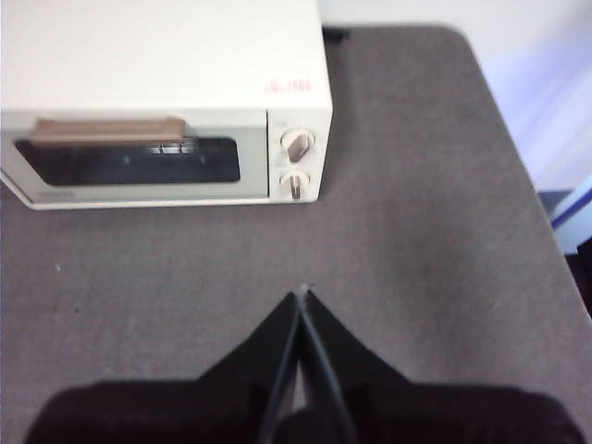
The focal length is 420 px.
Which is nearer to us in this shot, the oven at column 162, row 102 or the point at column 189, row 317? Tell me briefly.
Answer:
It's the oven at column 162, row 102.
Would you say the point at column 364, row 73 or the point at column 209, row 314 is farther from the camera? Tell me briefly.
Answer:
It's the point at column 364, row 73.
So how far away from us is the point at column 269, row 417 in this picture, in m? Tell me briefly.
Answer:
The camera is 0.076 m from the point at column 269, row 417.
